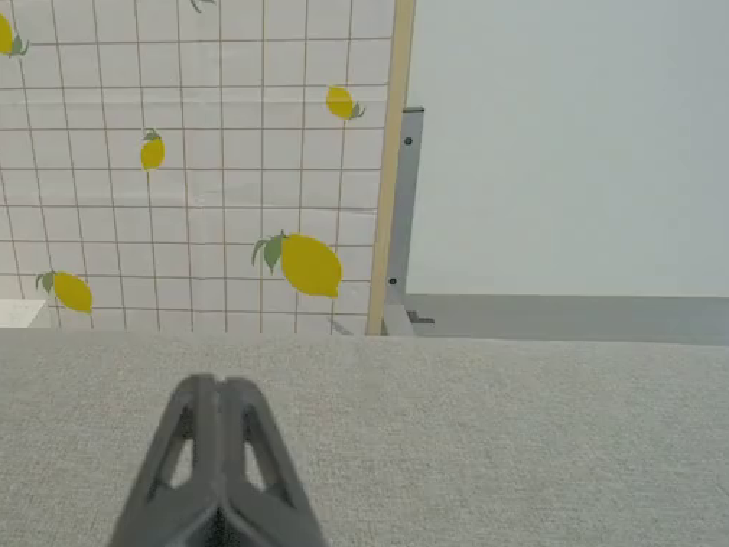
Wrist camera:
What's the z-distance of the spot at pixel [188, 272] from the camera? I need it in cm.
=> 95.1 cm
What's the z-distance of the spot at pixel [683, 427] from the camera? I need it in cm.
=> 39.3 cm
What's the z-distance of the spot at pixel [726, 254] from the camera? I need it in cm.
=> 119.6 cm
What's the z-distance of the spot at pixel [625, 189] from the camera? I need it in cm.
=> 114.0 cm
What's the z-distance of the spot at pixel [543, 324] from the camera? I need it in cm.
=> 122.1 cm
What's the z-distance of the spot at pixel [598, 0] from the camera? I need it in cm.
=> 102.9 cm
